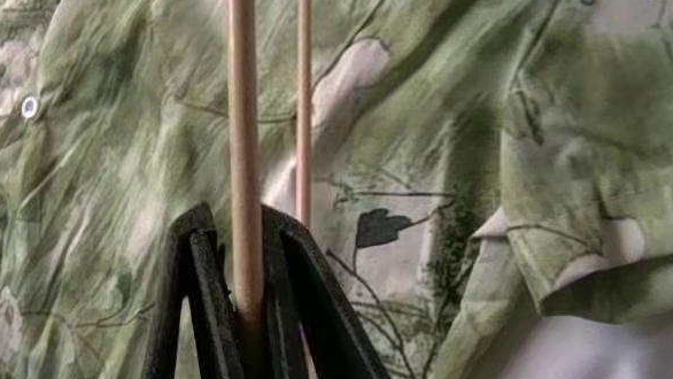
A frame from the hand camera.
Estimate the distance from the camera to the shirt at (x=87, y=70). Tell me briefly. -> About 36.9 cm.
Checking: how far is the point at (x=373, y=223) from my camera right now? Tell me briefly. -> Roughly 29.7 cm.
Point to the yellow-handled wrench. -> I'd need a view that shows the yellow-handled wrench, and this one doesn't.
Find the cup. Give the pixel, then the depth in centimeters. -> No cup in view, so I can't say.
